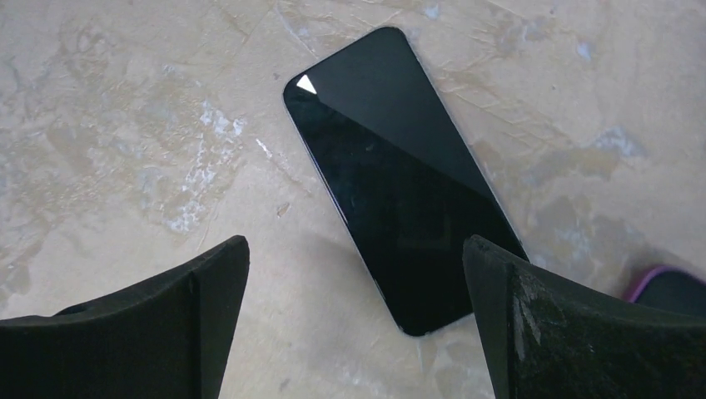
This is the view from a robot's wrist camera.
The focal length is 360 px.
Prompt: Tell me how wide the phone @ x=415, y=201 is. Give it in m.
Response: roughly 0.072m

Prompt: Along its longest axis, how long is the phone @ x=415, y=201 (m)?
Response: Somewhere around 0.147m.

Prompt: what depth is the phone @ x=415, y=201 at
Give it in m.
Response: Roughly 0.181m.

